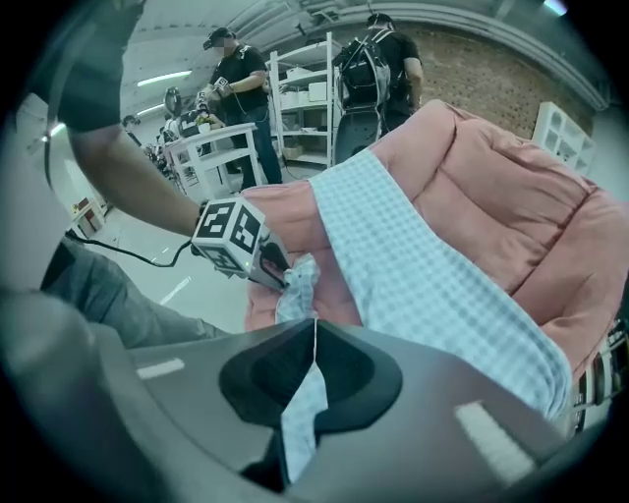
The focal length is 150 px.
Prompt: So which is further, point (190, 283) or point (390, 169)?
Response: Point (190, 283) is deeper.

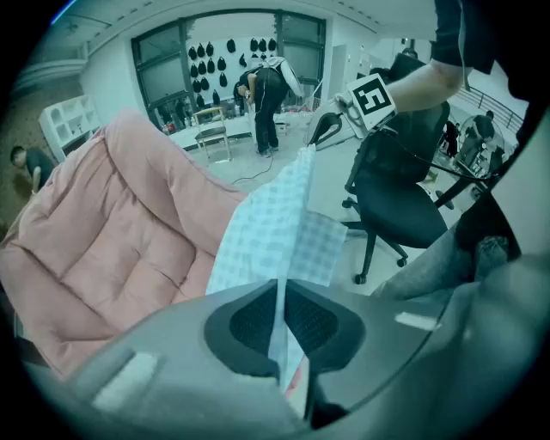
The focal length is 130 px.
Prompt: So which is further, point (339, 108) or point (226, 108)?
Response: Point (226, 108) is deeper.

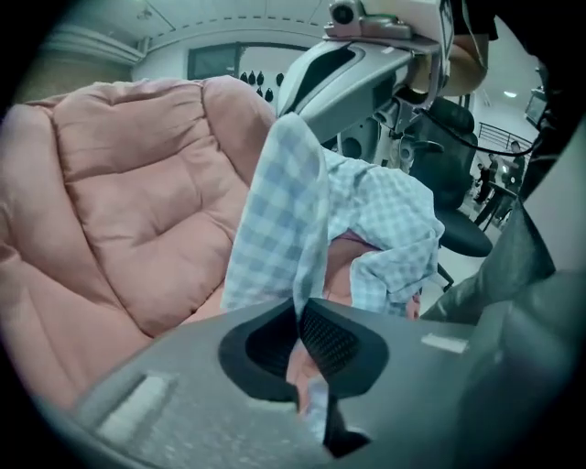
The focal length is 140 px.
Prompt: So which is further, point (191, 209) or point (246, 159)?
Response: Point (246, 159) is deeper.

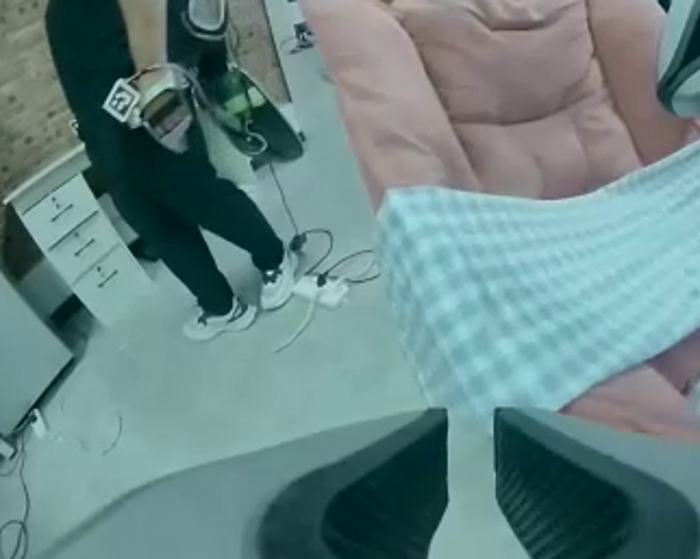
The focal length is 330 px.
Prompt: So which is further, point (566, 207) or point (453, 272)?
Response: Point (566, 207) is deeper.

